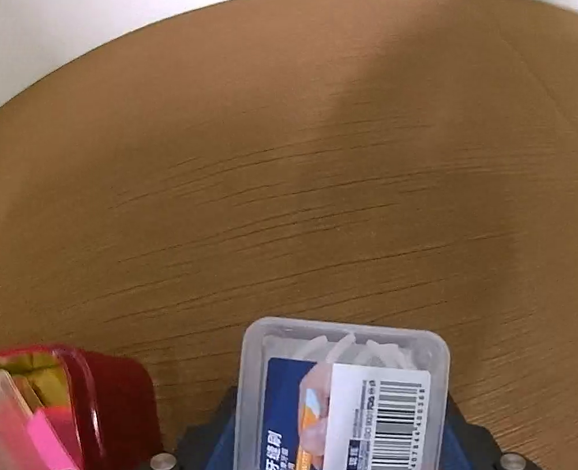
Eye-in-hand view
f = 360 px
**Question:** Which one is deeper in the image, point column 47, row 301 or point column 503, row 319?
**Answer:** Point column 47, row 301.

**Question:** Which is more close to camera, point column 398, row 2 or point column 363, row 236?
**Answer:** Point column 363, row 236.

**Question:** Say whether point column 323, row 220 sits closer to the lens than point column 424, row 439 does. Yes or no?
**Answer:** No.

